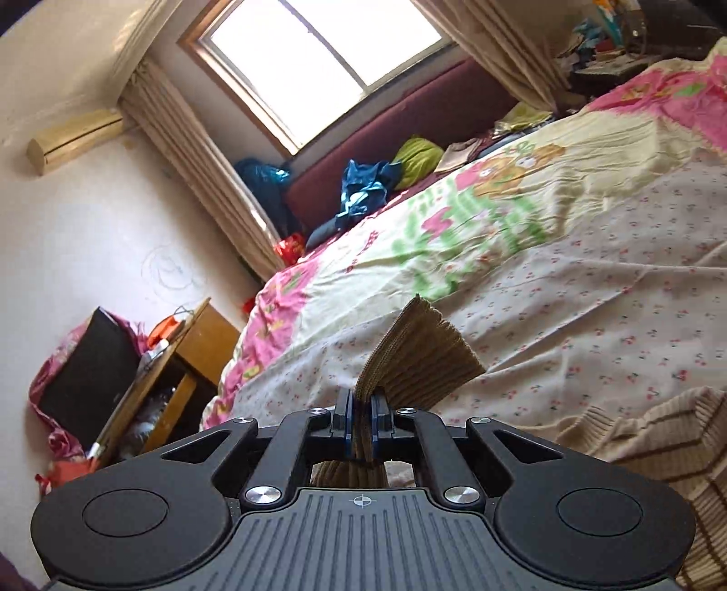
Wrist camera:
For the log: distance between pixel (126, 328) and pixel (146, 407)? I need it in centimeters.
about 51.1 cm

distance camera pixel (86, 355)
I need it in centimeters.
about 127.9 cm

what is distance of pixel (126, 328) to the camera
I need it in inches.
about 57.6 in

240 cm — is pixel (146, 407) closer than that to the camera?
yes

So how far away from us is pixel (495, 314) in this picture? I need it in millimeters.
about 467 mm

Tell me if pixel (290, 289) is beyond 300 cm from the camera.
no

